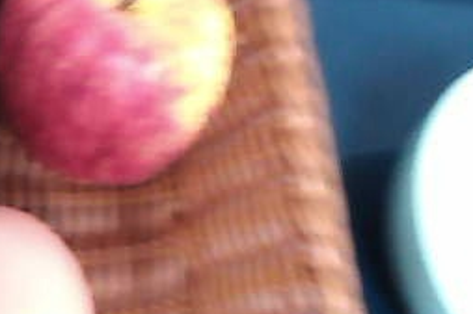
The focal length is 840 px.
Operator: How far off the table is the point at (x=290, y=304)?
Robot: It's 0.051 m up.
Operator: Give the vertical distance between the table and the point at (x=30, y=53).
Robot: Its height is 0.070 m.
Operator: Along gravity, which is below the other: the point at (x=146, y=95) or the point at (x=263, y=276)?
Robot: It's the point at (x=263, y=276).
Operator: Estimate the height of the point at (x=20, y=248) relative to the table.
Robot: It's 0.050 m up.
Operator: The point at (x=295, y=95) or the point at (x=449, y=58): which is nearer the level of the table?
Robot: It's the point at (x=449, y=58).
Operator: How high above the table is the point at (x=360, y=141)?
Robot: Its height is 0.000 m.
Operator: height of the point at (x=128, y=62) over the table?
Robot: It's 0.081 m up.
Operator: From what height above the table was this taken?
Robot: The camera is at 0.284 m.
